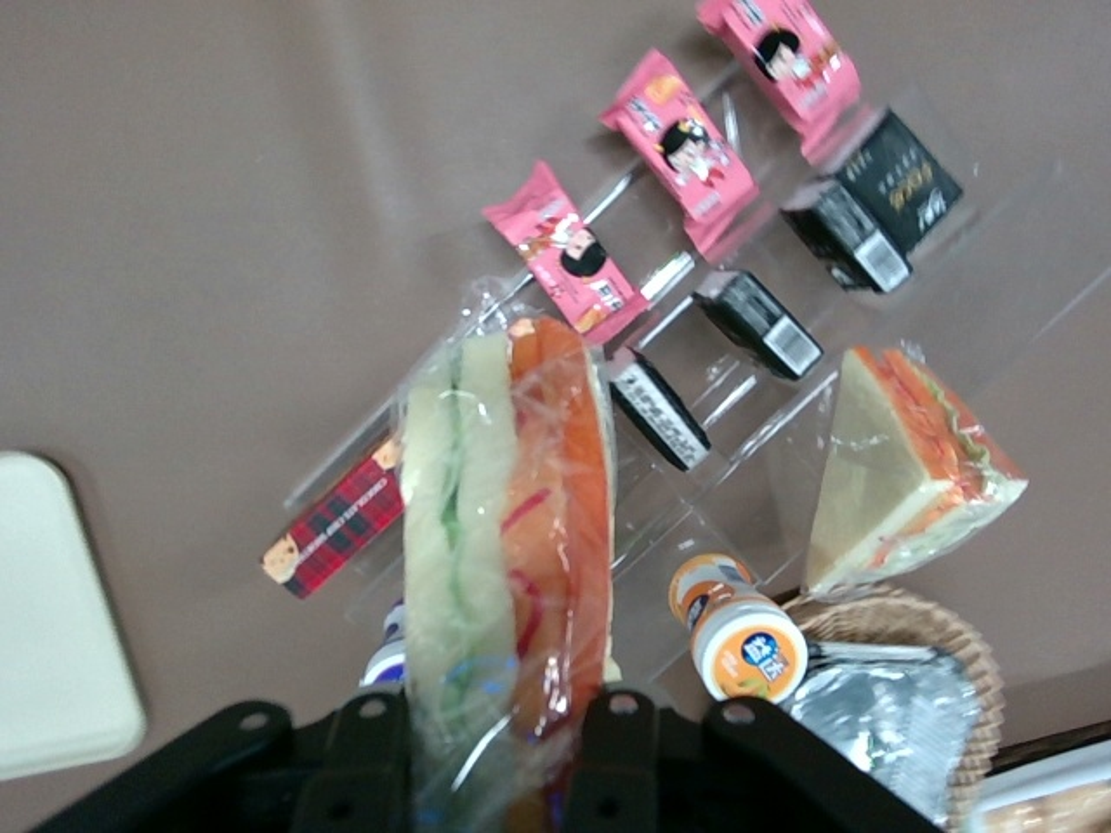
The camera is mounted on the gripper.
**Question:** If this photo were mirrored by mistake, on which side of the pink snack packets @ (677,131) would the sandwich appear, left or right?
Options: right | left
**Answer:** right

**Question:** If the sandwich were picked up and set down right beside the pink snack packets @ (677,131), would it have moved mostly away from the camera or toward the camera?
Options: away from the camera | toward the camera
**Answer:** away from the camera

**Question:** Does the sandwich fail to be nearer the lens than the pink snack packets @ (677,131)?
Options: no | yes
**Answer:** no

